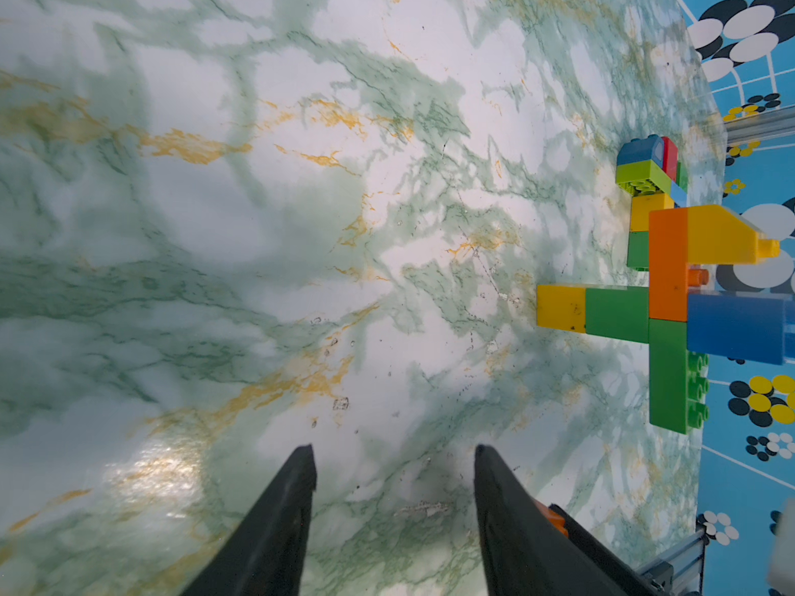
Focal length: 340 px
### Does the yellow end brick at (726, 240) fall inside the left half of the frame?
No

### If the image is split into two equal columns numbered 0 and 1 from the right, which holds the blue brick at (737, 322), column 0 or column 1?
Column 0

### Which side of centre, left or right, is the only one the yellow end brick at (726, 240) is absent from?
Left

